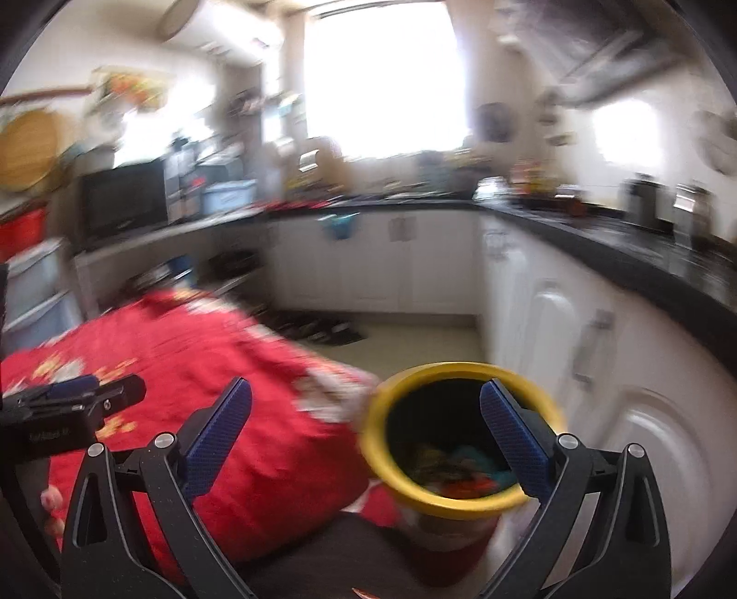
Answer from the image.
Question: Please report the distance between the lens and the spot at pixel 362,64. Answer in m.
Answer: 1.6 m

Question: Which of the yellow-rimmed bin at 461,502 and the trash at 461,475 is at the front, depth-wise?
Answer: The yellow-rimmed bin

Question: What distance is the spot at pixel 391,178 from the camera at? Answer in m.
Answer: 1.9 m

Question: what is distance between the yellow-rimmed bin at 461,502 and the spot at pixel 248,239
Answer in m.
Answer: 1.8 m

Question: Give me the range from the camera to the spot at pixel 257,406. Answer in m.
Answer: 0.3 m

